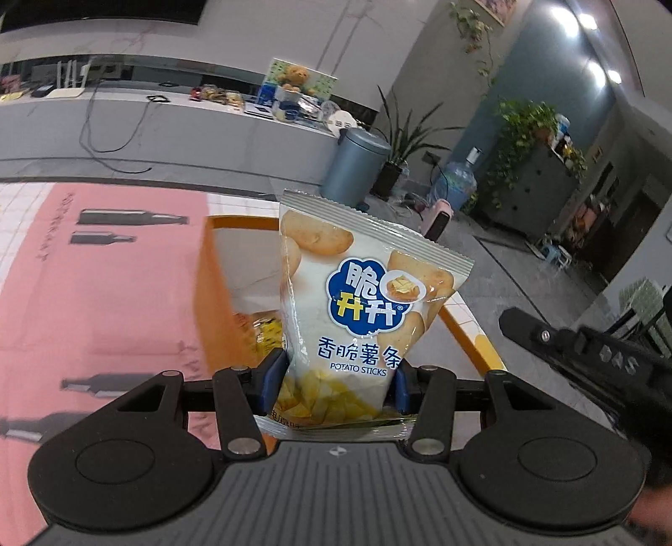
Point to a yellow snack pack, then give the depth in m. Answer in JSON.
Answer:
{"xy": [265, 332], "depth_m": 0.278}

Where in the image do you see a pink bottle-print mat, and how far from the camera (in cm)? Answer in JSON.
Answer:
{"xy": [105, 294], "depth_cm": 26.8}

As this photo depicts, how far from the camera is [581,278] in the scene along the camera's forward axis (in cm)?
316.7

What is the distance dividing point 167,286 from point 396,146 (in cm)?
170.8

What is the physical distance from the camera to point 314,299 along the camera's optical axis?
0.392 ft

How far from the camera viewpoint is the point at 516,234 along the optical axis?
2.854 meters

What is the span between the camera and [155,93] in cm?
109.9

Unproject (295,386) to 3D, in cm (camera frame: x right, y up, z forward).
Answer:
(-1.6, -4.2, 12.0)

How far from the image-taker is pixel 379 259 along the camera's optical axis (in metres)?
0.120

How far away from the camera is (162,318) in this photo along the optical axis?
0.928ft

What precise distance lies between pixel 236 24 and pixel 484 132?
183.8 centimetres

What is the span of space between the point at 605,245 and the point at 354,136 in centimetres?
446.8

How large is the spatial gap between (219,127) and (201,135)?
0.292 feet

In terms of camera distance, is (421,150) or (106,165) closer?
(106,165)

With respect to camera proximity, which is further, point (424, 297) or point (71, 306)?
point (71, 306)

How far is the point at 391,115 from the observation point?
5.553ft

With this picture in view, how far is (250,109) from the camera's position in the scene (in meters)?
1.297

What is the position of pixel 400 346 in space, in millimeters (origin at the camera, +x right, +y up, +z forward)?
(25, -25, 118)

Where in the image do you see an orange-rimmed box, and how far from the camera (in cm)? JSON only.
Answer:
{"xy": [210, 294], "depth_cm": 24.0}

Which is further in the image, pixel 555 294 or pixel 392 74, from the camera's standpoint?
pixel 555 294
